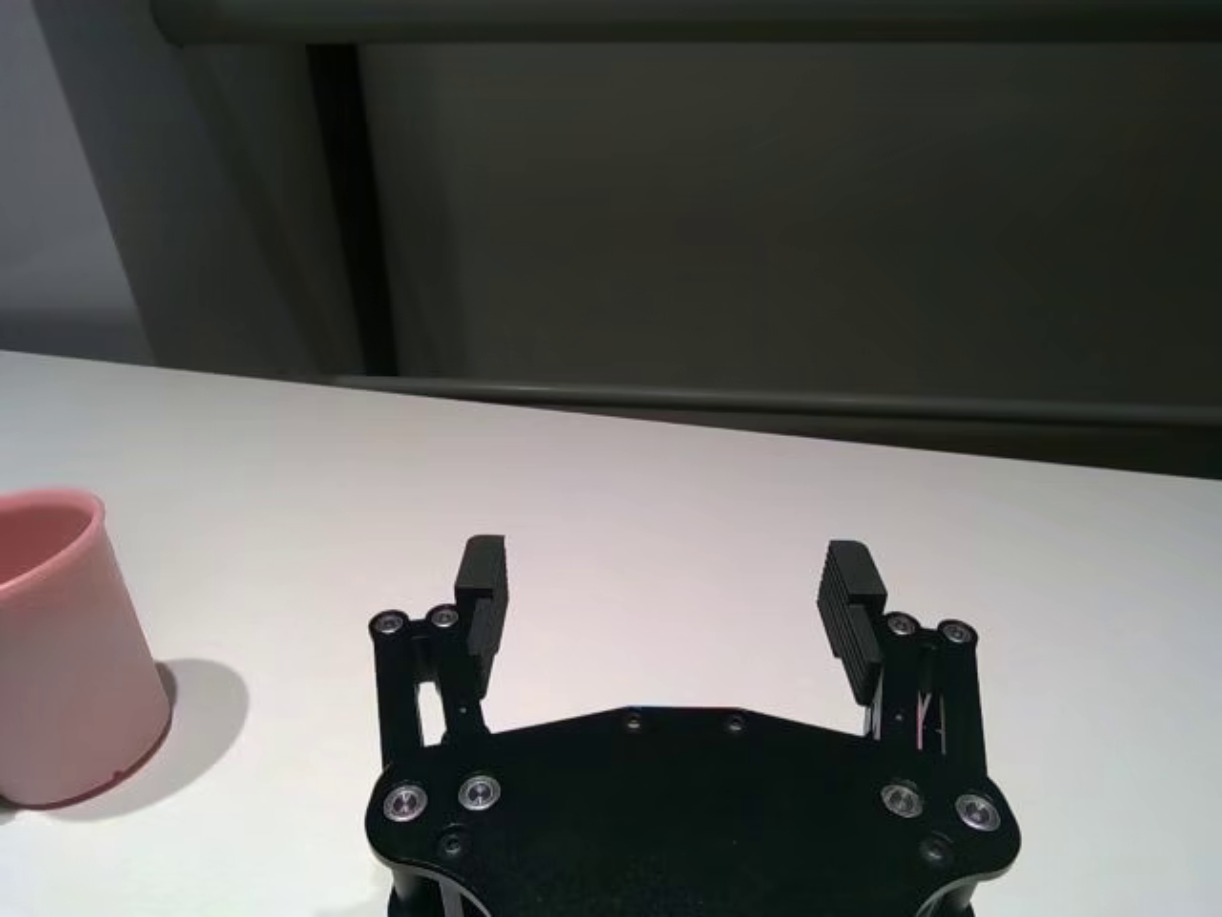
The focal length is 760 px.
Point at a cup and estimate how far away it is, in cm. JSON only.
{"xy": [67, 652], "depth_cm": 22.4}
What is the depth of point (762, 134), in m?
0.820
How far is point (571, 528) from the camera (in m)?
0.375
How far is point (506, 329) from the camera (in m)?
0.973
